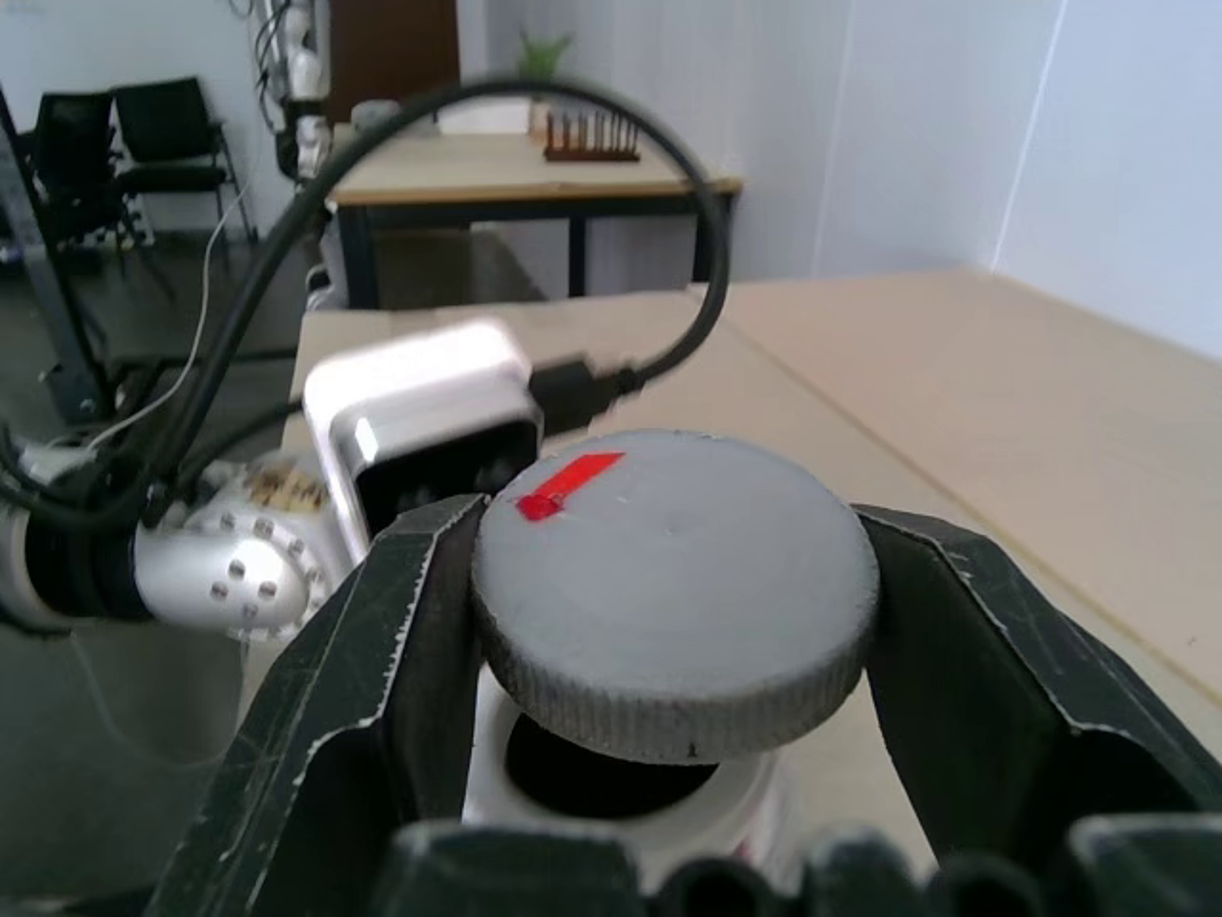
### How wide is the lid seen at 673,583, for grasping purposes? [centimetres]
About 4.6 cm.

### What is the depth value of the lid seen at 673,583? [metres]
Somewhere near 0.086 m.

